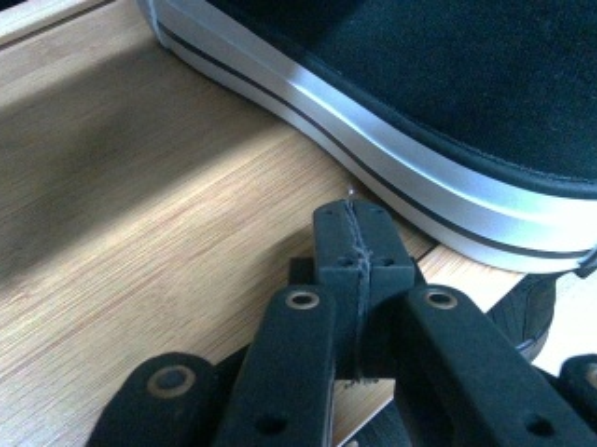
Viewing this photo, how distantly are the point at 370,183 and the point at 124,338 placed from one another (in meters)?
0.081

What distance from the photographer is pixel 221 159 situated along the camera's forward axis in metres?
0.135

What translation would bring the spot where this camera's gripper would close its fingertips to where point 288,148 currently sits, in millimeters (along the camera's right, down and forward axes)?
(-16, -33, 22)

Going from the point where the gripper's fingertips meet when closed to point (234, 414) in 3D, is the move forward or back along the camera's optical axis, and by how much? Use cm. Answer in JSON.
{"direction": "back", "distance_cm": 6.3}

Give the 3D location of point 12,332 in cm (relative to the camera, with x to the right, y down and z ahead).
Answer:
(-7.6, 2.9, 10.8)

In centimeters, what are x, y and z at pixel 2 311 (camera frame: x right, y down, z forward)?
(-8.0, 2.4, 11.2)

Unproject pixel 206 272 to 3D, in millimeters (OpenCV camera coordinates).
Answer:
(-26, 14, 113)

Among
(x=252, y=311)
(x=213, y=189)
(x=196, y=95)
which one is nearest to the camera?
(x=252, y=311)

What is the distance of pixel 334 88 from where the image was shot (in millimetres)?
115

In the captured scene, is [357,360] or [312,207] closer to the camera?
[357,360]

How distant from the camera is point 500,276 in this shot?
0.356ft

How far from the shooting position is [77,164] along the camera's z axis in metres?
0.138

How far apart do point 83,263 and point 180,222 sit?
0.029 m

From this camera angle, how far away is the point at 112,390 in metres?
0.098

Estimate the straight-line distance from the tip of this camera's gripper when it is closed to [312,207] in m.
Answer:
0.018

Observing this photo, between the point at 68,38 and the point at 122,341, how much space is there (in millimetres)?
142

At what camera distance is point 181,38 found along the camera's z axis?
0.510ft

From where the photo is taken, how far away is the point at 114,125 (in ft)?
0.481

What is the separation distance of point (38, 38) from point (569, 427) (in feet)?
0.722

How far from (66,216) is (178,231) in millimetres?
37

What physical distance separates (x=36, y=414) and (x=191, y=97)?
11.0cm

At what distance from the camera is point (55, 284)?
4.53 inches

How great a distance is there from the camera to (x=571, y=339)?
0.880 ft

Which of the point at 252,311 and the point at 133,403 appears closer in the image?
the point at 133,403

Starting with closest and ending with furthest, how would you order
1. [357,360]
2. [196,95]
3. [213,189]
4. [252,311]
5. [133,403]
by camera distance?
[133,403]
[357,360]
[252,311]
[213,189]
[196,95]

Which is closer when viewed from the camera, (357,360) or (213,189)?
(357,360)

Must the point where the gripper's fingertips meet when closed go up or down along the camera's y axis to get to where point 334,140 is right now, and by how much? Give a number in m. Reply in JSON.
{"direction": "up", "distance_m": 0.033}
